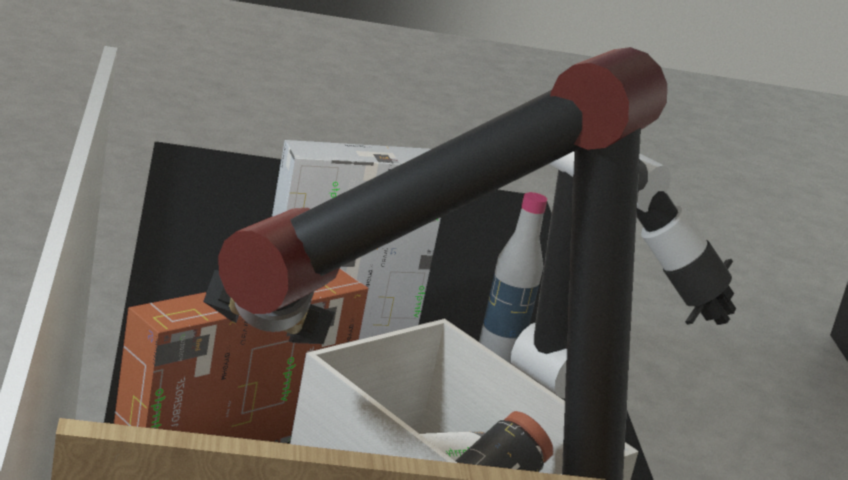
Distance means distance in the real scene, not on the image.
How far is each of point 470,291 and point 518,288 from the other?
238mm

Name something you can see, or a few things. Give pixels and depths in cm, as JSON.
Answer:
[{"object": "jar", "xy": [511, 445], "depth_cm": 161.5}]

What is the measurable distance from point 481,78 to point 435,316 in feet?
12.400

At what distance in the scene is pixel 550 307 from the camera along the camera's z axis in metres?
1.819

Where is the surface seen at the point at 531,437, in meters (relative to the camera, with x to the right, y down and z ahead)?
(0.109, 0.200, 1.626)

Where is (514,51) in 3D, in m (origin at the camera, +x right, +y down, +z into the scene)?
(0.355, -0.740, 6.312)

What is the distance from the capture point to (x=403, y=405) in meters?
1.837

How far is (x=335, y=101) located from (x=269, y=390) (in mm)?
3669

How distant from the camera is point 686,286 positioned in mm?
2094

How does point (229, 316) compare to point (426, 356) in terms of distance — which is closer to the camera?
point (229, 316)

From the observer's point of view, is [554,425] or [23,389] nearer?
[23,389]

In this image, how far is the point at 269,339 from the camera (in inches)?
69.27

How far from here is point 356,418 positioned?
165.1 cm

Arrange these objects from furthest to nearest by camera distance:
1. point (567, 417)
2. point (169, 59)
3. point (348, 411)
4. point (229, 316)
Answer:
point (169, 59) → point (348, 411) → point (229, 316) → point (567, 417)

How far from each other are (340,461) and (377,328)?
3.042 ft

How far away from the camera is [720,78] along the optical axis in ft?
21.340

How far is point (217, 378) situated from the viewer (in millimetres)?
1732

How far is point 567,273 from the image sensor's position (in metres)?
1.792
